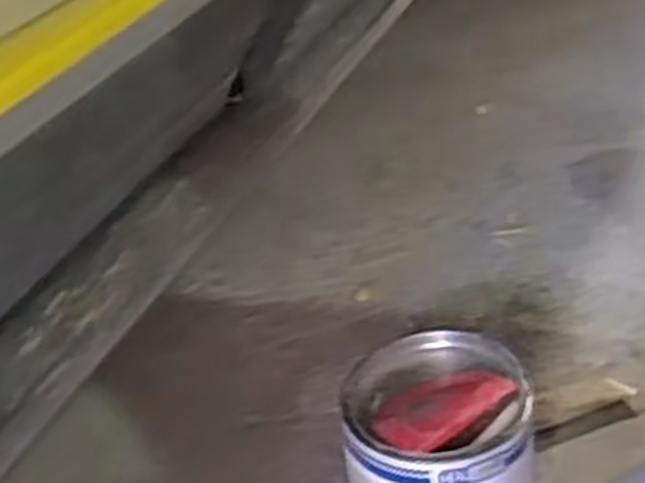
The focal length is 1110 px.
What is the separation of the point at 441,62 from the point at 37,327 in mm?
1186

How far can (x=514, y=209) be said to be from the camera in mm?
1264

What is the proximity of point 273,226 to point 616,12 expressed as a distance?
0.81 metres

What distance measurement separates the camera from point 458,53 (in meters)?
1.67

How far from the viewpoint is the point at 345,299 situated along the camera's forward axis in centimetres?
115.3

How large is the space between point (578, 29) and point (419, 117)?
398 millimetres

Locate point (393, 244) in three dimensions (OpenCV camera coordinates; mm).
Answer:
(79, 3, 1231)

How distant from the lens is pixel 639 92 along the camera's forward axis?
4.880 ft

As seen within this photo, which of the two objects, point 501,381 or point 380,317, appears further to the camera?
point 380,317

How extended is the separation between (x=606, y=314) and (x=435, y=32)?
2.579 feet

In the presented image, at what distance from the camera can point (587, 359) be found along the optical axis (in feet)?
3.33

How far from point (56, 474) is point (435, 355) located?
1.093ft

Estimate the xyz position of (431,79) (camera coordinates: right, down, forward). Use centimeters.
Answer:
(15.7, -23.4, 160.0)

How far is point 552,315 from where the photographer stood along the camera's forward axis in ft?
3.54

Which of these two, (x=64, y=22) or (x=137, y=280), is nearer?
(x=64, y=22)

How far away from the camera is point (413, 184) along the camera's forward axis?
4.406ft

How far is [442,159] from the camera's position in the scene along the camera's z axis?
4.527 ft

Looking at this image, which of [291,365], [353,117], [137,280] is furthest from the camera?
[353,117]

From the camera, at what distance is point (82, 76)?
0.47 m

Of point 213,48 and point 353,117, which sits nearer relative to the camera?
point 213,48

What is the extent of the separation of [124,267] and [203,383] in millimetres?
470

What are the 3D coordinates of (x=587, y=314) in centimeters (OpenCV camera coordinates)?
(25.9, 7.1, 107.6)

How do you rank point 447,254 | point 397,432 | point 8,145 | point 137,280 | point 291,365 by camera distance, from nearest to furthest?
point 8,145
point 137,280
point 397,432
point 291,365
point 447,254
